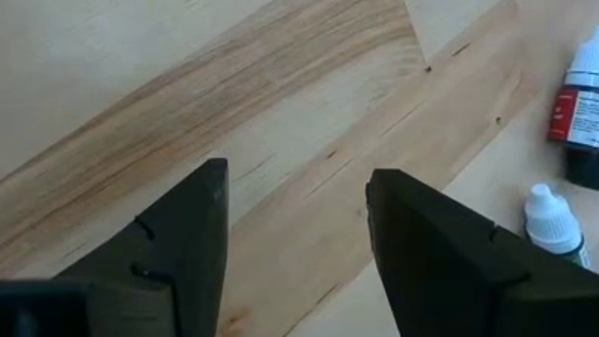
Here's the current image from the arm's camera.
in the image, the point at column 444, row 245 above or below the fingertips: below
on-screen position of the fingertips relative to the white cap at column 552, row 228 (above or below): above
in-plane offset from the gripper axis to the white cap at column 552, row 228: right: 3.8 inches, down: 2.0 inches
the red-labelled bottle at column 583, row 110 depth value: 7.1 inches
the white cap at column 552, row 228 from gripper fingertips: 4.8 inches
